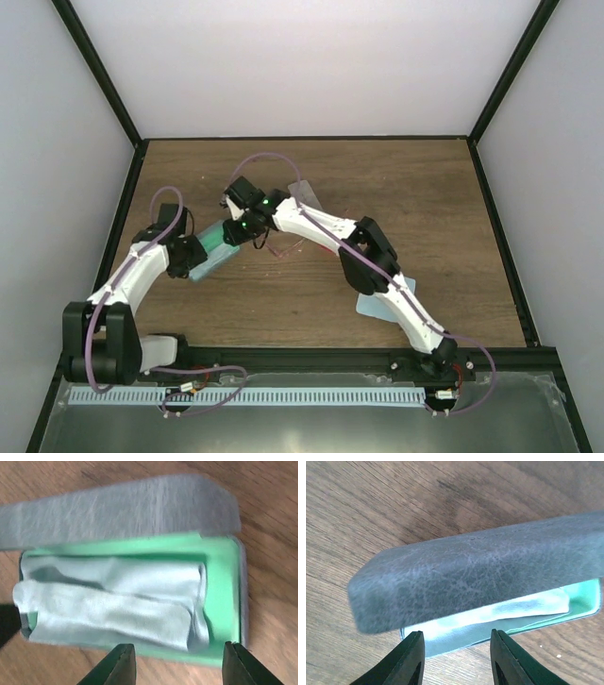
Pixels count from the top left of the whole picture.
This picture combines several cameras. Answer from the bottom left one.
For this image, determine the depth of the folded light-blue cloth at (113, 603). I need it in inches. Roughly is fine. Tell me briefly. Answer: About 7 inches from the camera.
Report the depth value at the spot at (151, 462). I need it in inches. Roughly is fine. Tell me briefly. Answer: The spot at (151, 462) sits about 7 inches away.
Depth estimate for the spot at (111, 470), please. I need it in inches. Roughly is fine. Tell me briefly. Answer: 7 inches or so.
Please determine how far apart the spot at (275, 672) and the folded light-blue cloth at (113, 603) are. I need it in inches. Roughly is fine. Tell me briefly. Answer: It's about 4 inches.
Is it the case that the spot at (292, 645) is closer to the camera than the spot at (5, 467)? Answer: Yes.
